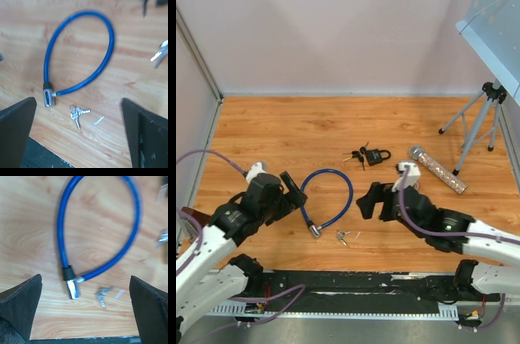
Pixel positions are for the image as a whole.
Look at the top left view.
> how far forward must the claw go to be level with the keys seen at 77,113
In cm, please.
Looks like 8cm.
